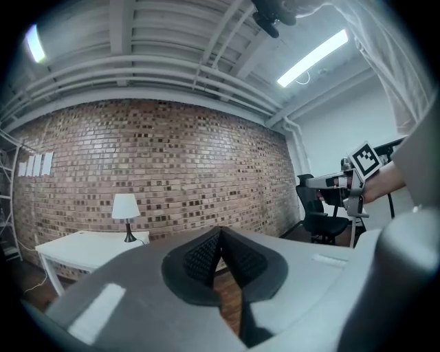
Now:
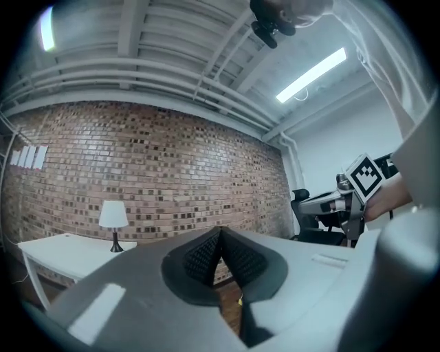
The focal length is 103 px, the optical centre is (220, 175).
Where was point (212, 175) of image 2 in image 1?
[217, 163]
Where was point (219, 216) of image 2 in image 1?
[226, 203]
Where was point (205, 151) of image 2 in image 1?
[208, 140]
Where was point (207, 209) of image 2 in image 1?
[214, 196]
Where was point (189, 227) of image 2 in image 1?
[197, 213]
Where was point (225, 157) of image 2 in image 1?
[229, 145]
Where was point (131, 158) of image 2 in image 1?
[137, 152]
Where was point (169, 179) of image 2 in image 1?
[175, 169]
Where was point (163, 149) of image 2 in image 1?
[167, 141]
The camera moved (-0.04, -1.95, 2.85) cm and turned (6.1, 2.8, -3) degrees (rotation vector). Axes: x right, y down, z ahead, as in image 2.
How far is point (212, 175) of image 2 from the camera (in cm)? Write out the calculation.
In image 1: (217, 163)
Lens distortion: small
With the camera's turn undone = (217, 163) rotated by (-6.1, -2.8, 3) degrees = (212, 174)
Shift in y = 174 - 175 = -1 px, too small to triangulate
Estimated depth ≈ 131.6 cm
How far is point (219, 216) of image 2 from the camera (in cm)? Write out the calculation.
In image 1: (226, 203)
Lens distortion: small
With the camera's turn undone = (226, 203) rotated by (-6.1, -2.8, 3) degrees = (219, 215)
Shift in y = 215 - 216 = -1 px, too small to triangulate
Estimated depth ≈ 120.5 cm
